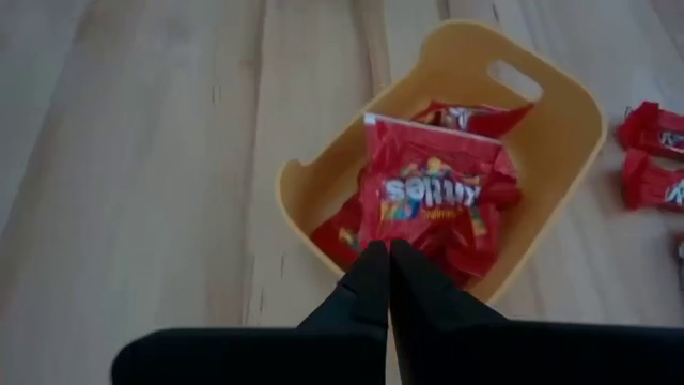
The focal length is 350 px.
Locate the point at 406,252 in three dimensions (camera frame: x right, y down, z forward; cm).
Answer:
(1.6, 1.6, 9.3)

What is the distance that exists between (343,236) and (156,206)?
117 millimetres

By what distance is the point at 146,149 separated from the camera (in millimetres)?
220

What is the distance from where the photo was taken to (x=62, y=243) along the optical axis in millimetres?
195

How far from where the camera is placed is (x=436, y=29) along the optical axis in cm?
19.3

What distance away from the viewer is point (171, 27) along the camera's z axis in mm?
260

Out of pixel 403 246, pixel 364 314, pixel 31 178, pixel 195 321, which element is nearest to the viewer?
pixel 364 314

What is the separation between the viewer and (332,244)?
0.172 m

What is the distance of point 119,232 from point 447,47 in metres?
0.217

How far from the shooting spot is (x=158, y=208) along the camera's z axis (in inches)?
8.08

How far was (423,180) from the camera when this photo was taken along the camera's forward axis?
0.531 feet

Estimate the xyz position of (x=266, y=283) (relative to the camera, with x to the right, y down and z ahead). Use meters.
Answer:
(-0.043, 0.049, 0.190)

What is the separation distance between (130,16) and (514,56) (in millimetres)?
274

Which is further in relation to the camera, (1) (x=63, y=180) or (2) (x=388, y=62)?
(2) (x=388, y=62)

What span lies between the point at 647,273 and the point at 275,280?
0.213m

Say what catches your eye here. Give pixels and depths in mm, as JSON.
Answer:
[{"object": "yellow bowl", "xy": [556, 140], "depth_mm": 189}, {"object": "tabletop", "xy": [140, 160], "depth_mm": 217}]

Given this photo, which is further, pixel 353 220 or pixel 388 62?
pixel 388 62

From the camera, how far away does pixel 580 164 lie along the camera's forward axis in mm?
164
